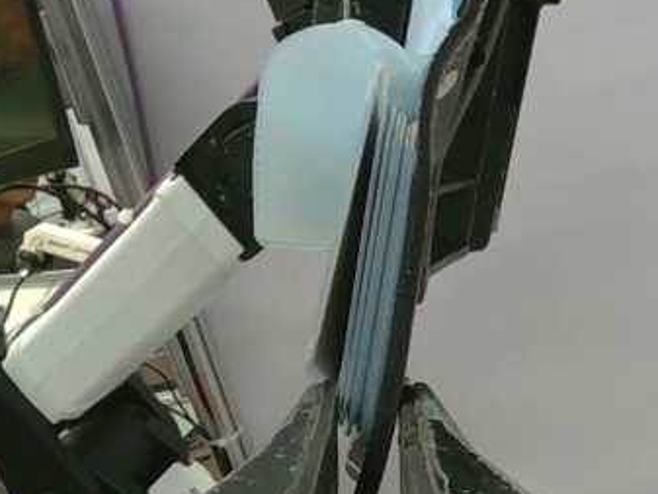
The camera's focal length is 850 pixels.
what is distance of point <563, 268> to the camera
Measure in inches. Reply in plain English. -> Along the camera's viewing axis, point <563, 268> is 27.8 inches out.
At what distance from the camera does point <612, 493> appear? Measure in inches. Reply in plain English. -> From where the picture was taken, point <612, 493> is about 29.7 inches away.
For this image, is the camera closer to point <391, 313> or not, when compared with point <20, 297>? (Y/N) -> Y.
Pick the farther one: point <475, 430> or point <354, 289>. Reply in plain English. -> Of the pair point <475, 430> and point <354, 289>, the one farther out is point <475, 430>.
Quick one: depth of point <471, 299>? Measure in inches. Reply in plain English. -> The z-distance from the camera to point <471, 299> is 29.2 inches.
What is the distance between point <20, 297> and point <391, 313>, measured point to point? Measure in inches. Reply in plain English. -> From point <20, 297> to point <391, 313> it is 24.6 inches.
